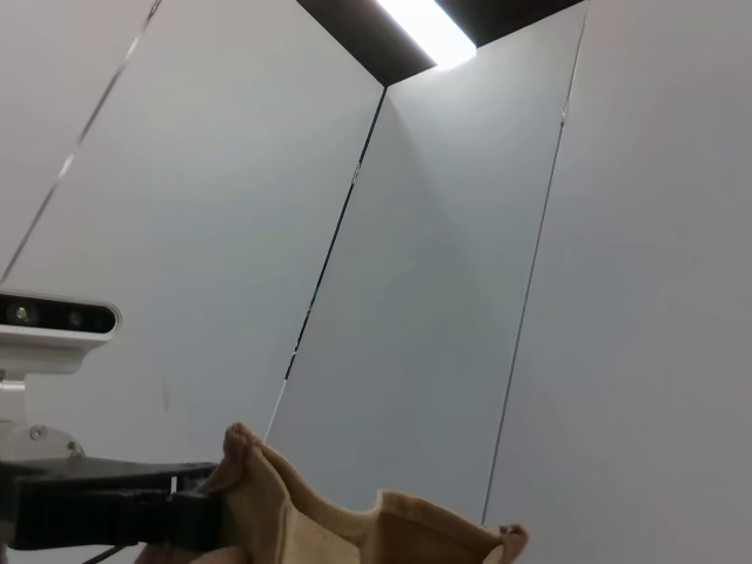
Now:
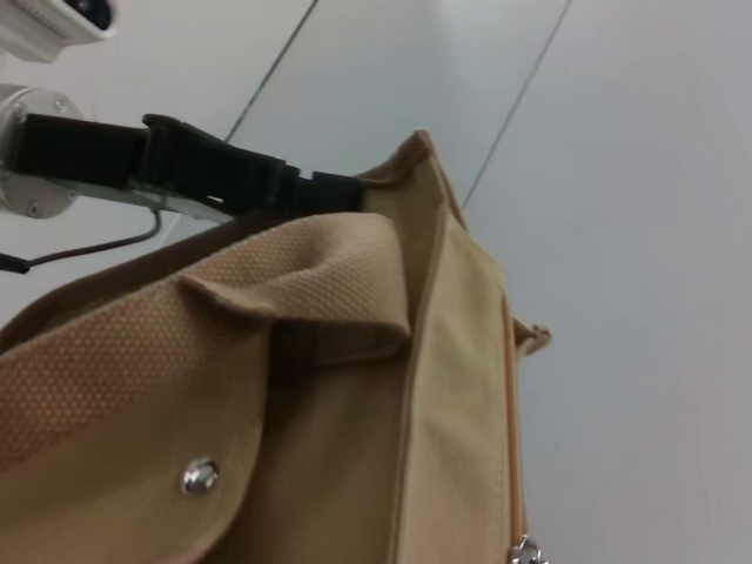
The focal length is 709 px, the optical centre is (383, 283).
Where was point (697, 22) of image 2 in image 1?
[677, 151]
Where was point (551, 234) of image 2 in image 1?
[602, 386]
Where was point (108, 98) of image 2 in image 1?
[177, 364]
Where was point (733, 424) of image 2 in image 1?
out of view
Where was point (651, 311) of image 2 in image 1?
[722, 445]
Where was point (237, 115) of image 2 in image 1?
[296, 341]
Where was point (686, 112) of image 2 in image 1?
[693, 236]
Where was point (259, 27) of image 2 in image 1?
[297, 260]
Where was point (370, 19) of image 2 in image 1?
[391, 225]
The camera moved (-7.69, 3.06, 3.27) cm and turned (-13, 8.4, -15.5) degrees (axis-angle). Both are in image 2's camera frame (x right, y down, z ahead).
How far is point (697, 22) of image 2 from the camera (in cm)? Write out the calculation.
Match in image 1: (677, 151)
Lens distortion: small
Without the rotation = (677, 151) rotated by (13, -8.4, 15.5) degrees = (621, 61)
Disparity in x = 621 − 697 = -76 px
Pixels from centre = 621 − 383 = 238 px
Depth = (focal length × move right − pixels from centre × move ahead) / disparity = (709 × (-7.69) − 238 × 3.27) / (-76) = (-5452.21 − 778.26) / (-76) = -6230.47 / (-76) = 82.0 cm
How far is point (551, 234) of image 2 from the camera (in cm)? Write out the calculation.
Match in image 1: (602, 386)
Lens distortion: small
Without the rotation = (602, 386) rotated by (13, -8.4, 15.5) degrees = (478, 264)
Disparity in x = 478 − 551 = -73 px
Pixels from centre = 478 − 383 = 95 px
Depth = (focal length × move right − pixels from centre × move ahead) / disparity = (709 × (-7.69) − 95 × 3.27) / (-73) = (-5452.21 − 310.65) / (-73) = -5762.86 / (-73) = 78.9 cm
